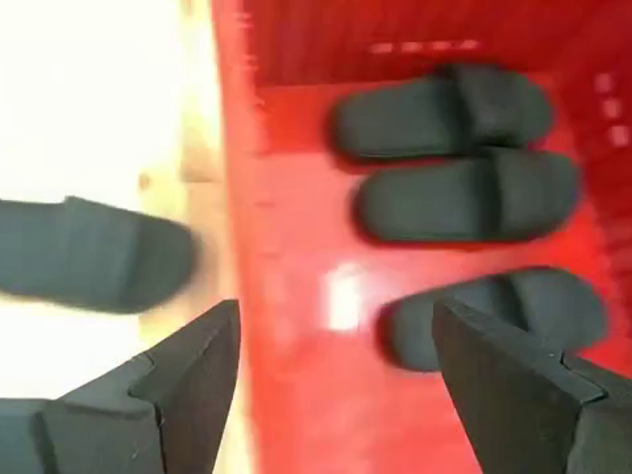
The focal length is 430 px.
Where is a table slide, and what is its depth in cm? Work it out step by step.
Location: (53, 254)
Edge pixels: (42, 299), (61, 201)
Size in the image = sqrt((61 - 42)^2 + (299 - 201)^2) = 100 px
Real size: about 8.3 cm
Depth = focal length * real size / size in the image = 430 * 8.3 / 100 = 35.7 cm
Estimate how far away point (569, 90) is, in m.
0.51
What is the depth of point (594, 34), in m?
0.44
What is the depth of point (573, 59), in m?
0.48
